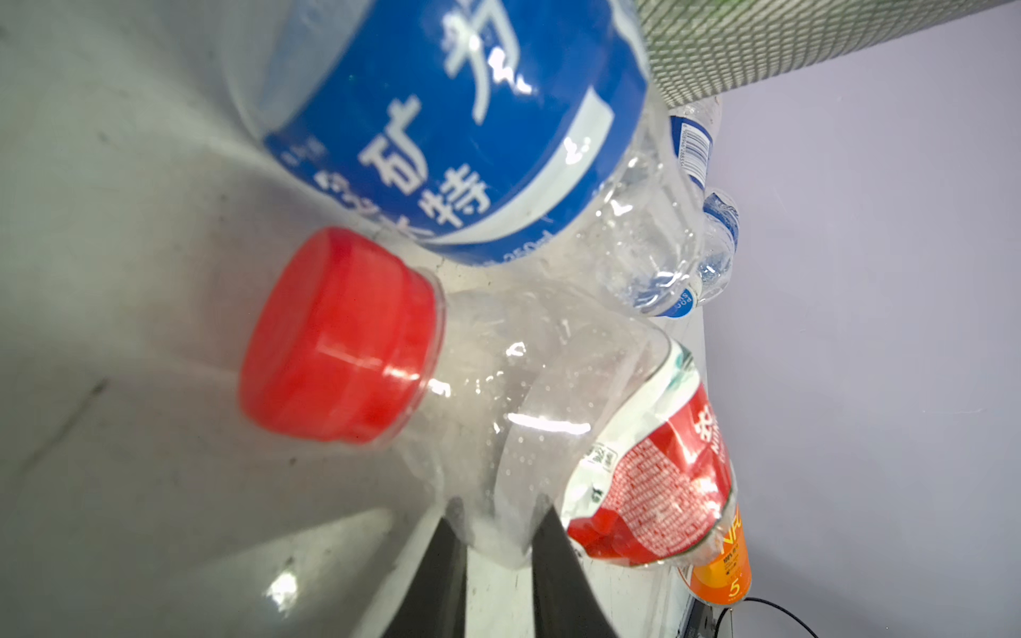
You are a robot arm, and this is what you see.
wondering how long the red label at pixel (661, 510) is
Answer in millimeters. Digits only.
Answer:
45
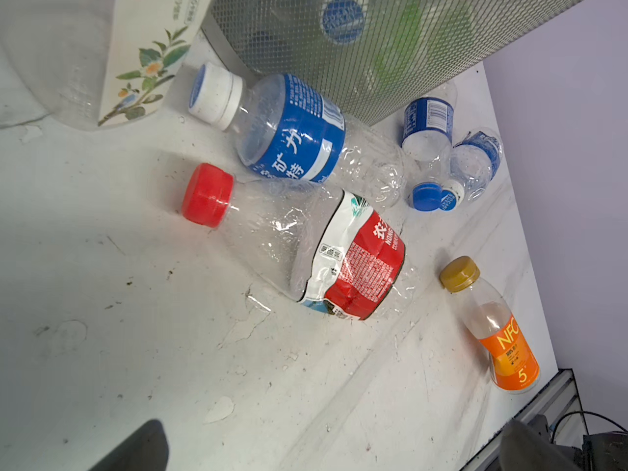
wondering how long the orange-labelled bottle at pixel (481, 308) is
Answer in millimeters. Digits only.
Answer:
158
